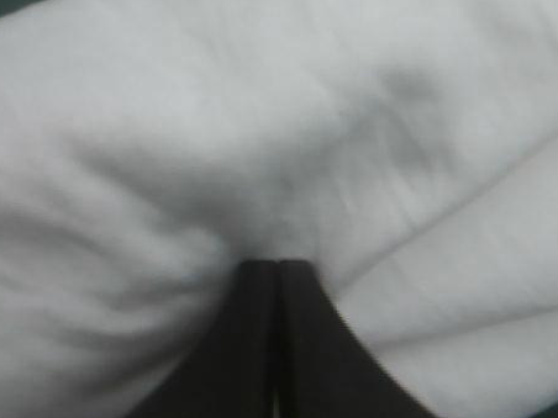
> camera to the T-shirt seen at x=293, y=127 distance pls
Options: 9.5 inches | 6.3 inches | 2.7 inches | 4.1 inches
4.1 inches
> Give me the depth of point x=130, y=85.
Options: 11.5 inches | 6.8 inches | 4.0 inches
4.0 inches
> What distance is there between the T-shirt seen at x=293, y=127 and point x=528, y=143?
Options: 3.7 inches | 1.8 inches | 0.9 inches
1.8 inches
